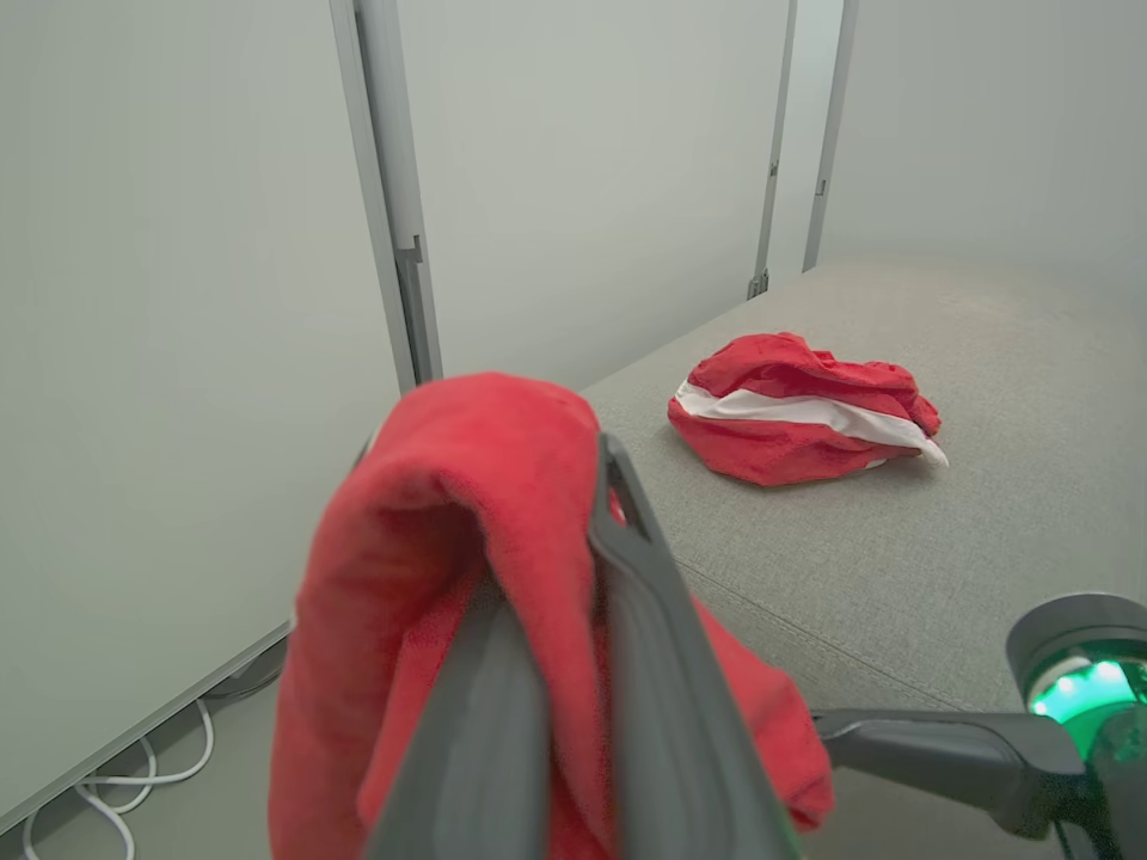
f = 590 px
If the cloth at pixel (791, 416) gets towed away from the middle of the image, which side goes first, right or left?
=> right
Pulling the cloth at pixel (791, 416) toward the side edge of the photo it's farthest from: left or right?
=> left
If you stood beside the camera facing the same way as the lens, which side is the grey cushion at pixel (871, 571) on, left or right?
=> right
If you had to point to where the grey cushion at pixel (871, 571) is, would you point left or right of centre?
=> right
